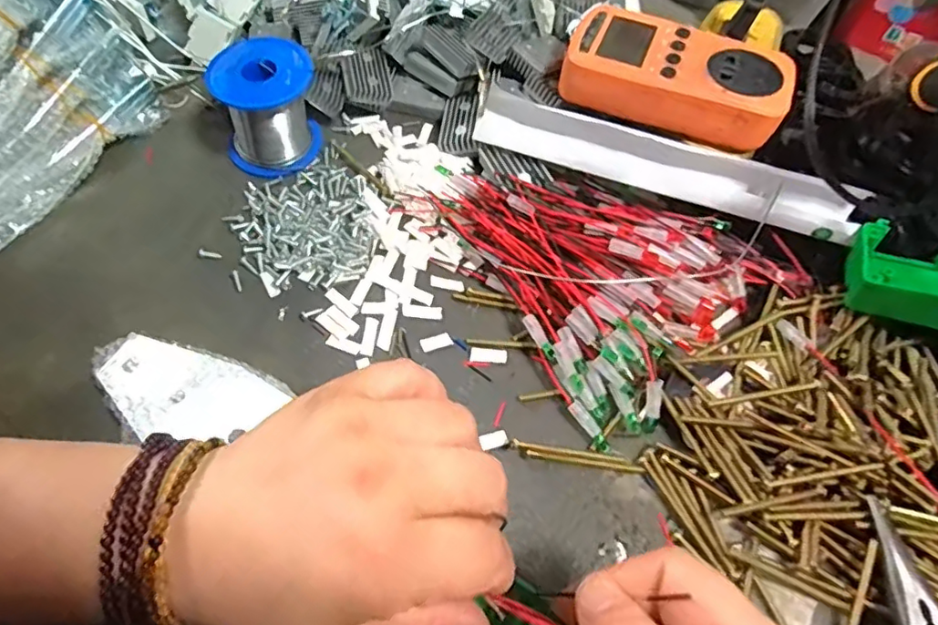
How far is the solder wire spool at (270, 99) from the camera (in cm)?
37.2
